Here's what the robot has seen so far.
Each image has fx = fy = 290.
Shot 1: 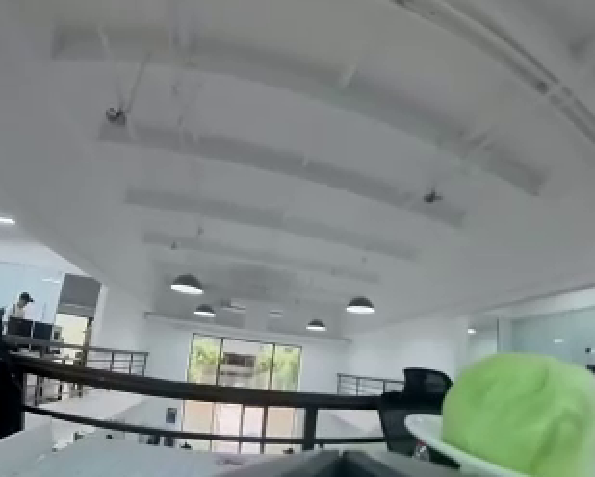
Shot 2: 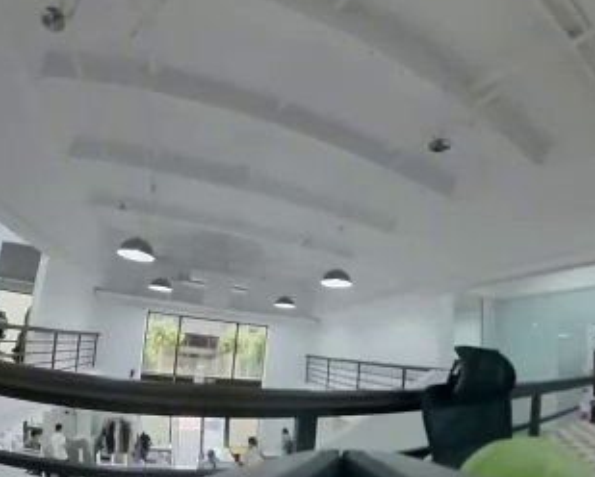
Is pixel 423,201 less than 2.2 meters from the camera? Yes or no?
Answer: no
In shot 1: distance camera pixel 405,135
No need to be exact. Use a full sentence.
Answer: The depth of pixel 405,135 is 3.0 meters.
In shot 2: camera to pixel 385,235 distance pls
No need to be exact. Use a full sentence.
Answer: From where the picture was taken, pixel 385,235 is about 5.3 meters away.
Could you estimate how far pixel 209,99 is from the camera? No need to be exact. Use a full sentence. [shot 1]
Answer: The distance between the camera and pixel 209,99 comes out to 3.2 meters.
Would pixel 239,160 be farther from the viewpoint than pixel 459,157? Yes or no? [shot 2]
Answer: yes
